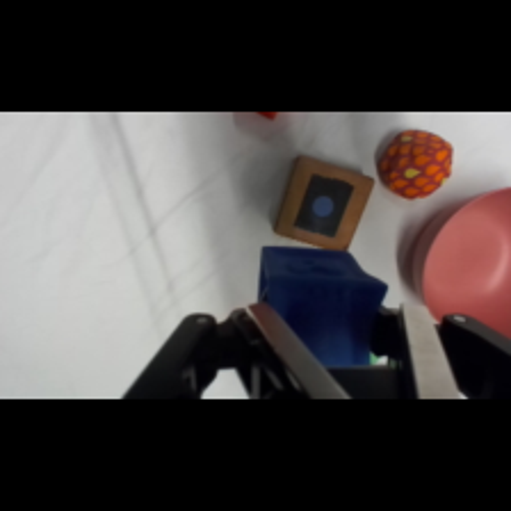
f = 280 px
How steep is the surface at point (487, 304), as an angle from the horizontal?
Approx. 21°.
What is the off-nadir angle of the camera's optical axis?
Approx. 13°.
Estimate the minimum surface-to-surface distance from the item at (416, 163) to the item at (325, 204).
Approx. 1.7 centimeters.
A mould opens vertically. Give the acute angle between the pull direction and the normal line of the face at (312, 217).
Approx. 1°.
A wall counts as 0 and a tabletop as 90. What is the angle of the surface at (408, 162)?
Approx. 56°.
